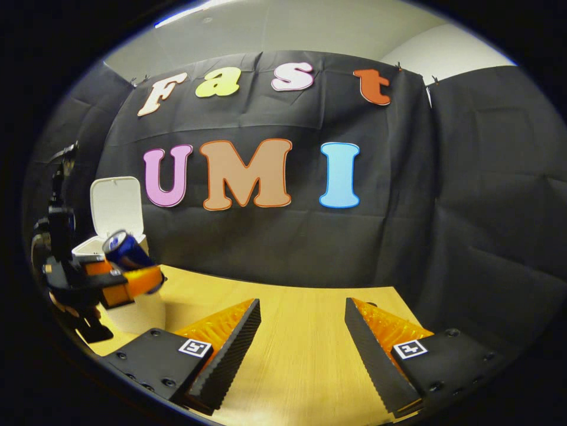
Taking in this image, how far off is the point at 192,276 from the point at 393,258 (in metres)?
0.92

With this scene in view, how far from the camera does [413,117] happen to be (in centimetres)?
64.7

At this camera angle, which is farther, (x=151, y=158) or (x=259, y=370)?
(x=151, y=158)

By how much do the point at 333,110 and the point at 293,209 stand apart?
50.7 centimetres

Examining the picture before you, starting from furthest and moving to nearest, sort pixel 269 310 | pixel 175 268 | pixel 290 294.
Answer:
pixel 175 268 > pixel 290 294 > pixel 269 310

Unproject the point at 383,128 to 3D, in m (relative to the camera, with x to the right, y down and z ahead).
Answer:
(0.414, -0.425, 0.685)

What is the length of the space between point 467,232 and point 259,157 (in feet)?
2.97

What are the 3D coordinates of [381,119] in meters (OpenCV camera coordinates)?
(0.407, -0.474, 0.681)

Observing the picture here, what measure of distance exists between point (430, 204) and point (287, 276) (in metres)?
0.75

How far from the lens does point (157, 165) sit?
28.36 inches

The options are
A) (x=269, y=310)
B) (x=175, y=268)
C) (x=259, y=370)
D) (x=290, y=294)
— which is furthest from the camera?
(x=175, y=268)

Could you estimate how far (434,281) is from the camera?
651 millimetres

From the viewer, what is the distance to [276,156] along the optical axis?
735mm

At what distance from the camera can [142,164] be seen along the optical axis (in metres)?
0.69

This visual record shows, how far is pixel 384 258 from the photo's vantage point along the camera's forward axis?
75.0 cm

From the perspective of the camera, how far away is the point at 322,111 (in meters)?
0.70

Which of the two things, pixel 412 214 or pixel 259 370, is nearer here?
pixel 259 370

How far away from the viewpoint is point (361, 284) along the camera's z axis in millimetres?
773

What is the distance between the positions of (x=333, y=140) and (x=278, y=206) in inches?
14.63

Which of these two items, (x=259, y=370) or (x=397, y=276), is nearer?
(x=259, y=370)

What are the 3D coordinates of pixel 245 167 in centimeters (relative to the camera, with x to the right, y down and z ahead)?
(-15.0, -20.6, 74.8)

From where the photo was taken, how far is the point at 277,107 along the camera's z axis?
0.71 meters

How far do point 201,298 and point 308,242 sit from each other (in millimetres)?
487
